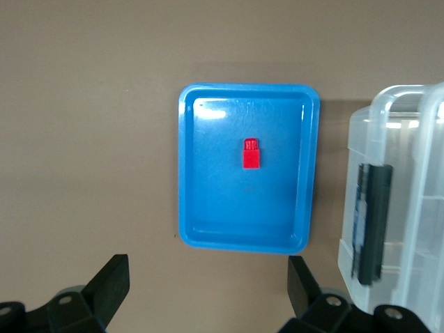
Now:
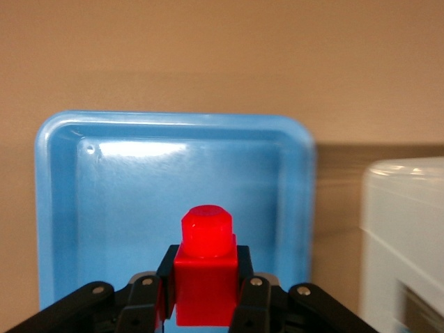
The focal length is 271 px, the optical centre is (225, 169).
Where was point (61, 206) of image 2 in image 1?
[188, 133]
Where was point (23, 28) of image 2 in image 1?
[168, 41]
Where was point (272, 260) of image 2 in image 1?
[297, 165]
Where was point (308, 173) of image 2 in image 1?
[316, 115]
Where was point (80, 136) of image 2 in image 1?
[197, 97]
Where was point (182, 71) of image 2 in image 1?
[250, 61]
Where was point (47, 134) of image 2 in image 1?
[184, 96]
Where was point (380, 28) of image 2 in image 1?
[362, 34]
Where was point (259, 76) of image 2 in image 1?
[292, 63]
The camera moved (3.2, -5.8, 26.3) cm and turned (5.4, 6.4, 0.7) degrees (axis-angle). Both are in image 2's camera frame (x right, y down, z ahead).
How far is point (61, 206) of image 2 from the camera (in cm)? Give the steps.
In image 1: (188, 133)
Lens distortion: small
With the camera's turn undone = (188, 133) rotated by (-5.4, -6.4, -0.7) degrees = (157, 159)
Parallax in x = 157 − 61 = 96 px
Pixels from centre = 157 − 225 = -68 px
Depth = (focal length × move right − pixels from centre × move ahead) / parallax = (271 × 3.2 − (-68) × 26.3) / 96 = (867.2 − (-1788.4)) / 96 = 2655.6 / 96 = 27.7 cm
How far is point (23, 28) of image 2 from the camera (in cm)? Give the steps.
In image 1: (168, 41)
Lens distortion: small
With the camera's turn undone = (168, 41) rotated by (-5.4, -6.4, -0.7) degrees = (137, 69)
Parallax in x = 137 − 23 = 114 px
Pixels from centre = 137 − 225 = -88 px
Depth = (focal length × move right − pixels from centre × move ahead) / parallax = (271 × 3.2 − (-88) × 26.3) / 114 = (867.2 − (-2314.4)) / 114 = 3181.6 / 114 = 27.9 cm
